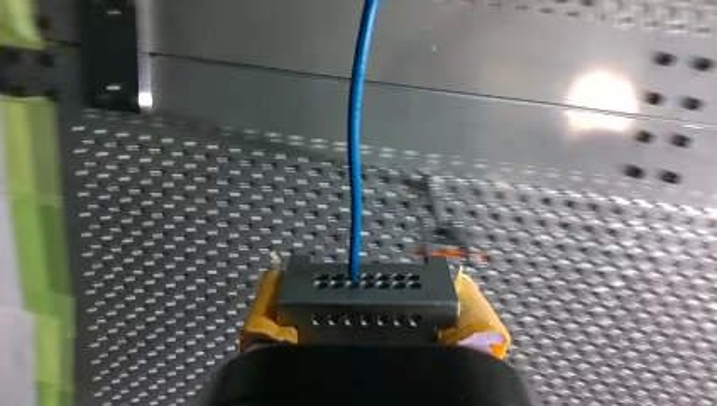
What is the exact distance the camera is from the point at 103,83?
43.1 centimetres

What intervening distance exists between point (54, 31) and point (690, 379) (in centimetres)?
64.8

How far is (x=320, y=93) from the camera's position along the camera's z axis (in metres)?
0.42

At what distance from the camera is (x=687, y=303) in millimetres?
460

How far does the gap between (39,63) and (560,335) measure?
20.48 inches

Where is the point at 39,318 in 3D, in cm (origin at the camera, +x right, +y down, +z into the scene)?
(-32.3, 10.2, 51.5)

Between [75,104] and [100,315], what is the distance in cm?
20.7

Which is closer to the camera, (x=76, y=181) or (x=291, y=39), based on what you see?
(x=291, y=39)

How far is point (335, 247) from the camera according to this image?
0.47 m

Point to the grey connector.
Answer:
(398,295)

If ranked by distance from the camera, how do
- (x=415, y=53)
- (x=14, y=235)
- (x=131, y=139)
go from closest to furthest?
1. (x=415, y=53)
2. (x=131, y=139)
3. (x=14, y=235)

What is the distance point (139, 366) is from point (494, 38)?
1.508 feet

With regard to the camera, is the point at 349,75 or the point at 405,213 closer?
the point at 349,75

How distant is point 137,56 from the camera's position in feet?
1.38

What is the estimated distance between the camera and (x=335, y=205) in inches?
17.88

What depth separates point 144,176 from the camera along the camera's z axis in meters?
0.46

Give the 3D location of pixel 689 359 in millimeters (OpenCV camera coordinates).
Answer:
(306, 133, 476)

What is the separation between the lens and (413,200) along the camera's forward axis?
0.45 m
